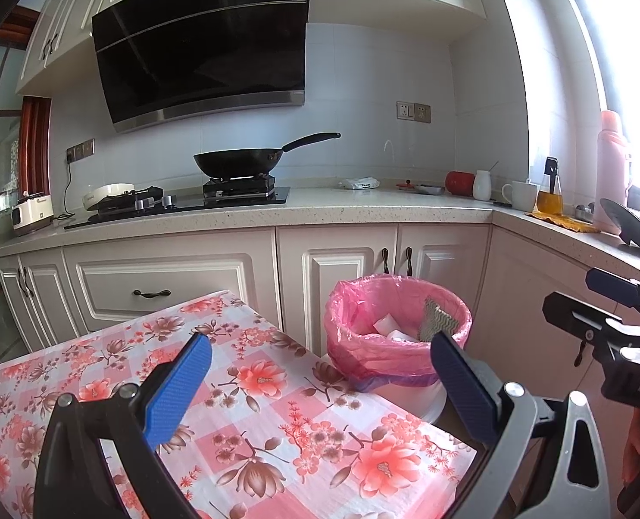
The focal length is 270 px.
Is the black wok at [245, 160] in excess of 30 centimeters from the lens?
yes

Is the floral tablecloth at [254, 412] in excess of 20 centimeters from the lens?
yes

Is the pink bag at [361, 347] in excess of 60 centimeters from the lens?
no

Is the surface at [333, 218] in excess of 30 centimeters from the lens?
yes

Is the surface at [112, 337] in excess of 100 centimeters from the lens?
no

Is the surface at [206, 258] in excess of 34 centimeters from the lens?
yes

